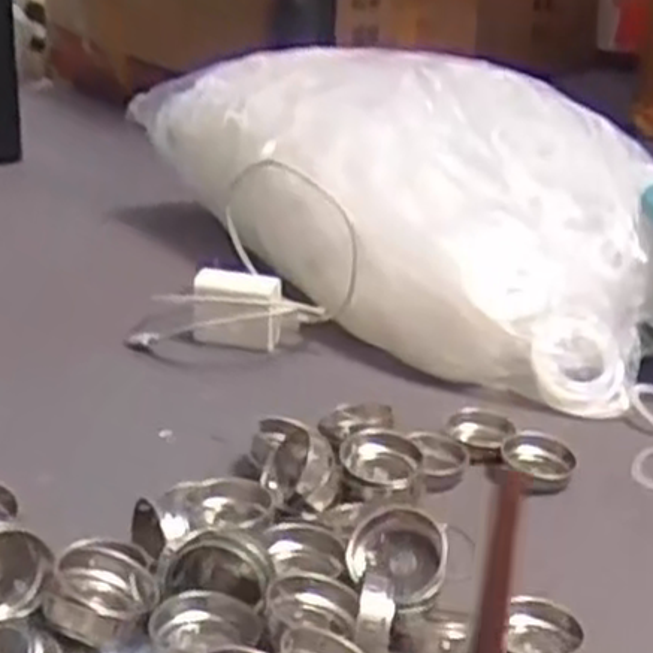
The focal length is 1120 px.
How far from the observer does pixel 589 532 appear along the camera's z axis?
587 mm

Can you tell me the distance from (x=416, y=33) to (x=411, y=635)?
3.766ft

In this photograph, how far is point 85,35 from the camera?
4.545 feet

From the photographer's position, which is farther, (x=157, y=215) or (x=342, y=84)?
(x=157, y=215)

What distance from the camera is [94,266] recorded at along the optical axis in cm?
96.5

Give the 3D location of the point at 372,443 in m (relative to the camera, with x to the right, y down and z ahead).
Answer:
(0.025, 0.063, 0.606)

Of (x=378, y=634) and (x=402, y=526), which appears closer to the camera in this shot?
(x=378, y=634)

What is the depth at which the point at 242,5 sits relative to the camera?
1321mm

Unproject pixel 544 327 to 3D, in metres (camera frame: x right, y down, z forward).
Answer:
(0.142, 0.001, 0.717)

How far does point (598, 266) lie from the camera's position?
753 millimetres

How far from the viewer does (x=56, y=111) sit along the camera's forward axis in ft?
4.56

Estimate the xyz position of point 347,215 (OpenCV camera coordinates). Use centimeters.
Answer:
(1.5, -7.6, 77.6)

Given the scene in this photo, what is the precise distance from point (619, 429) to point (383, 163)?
0.25m

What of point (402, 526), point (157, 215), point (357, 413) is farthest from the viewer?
point (157, 215)

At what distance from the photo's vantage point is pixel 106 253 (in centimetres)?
97.4

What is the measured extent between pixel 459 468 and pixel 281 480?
11.1 cm

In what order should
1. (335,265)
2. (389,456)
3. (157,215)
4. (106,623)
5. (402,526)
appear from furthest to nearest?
(157,215), (335,265), (389,456), (402,526), (106,623)

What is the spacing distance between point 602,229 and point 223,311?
0.879 feet

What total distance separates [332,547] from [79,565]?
0.12 metres

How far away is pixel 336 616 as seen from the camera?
494 millimetres

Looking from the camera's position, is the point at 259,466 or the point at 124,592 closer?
the point at 124,592

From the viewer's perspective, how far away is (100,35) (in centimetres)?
134.9

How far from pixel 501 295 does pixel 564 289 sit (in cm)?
4.8
